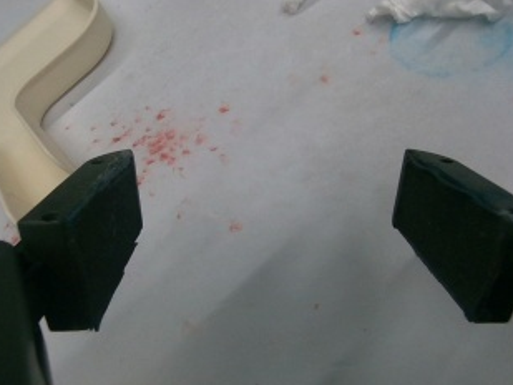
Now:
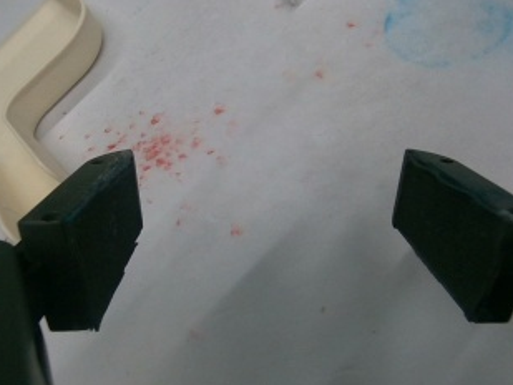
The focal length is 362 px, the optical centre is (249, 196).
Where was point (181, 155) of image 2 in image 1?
[185, 150]
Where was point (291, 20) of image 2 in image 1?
[299, 25]
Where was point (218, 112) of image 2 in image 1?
[223, 110]
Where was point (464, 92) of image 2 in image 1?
[463, 102]
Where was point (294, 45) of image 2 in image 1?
[301, 49]
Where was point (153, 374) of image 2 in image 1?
[147, 362]
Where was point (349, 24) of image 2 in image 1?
[355, 31]
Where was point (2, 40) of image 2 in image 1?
[13, 31]
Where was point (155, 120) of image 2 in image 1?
[160, 115]
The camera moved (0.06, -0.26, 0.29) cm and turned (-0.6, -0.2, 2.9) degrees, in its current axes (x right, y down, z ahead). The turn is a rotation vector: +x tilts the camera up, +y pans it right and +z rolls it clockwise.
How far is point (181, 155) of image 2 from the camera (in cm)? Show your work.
Same point in image 1: (185, 150)
Lens distortion: small
Without the rotation = (185, 150) rotated by (0.6, 0.2, -2.9) degrees = (184, 149)
Shift in y = 149 − 155 = -6 px, too small to triangulate
Depth by eye ≈ 15.6 cm
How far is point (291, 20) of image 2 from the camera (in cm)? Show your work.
Same point in image 1: (299, 25)
Lens distortion: small
Without the rotation = (299, 25) rotated by (0.6, 0.2, -2.9) degrees = (292, 18)
Shift in y = 18 − 20 = -2 px, too small to triangulate
Depth by eye ≈ 17.1 cm
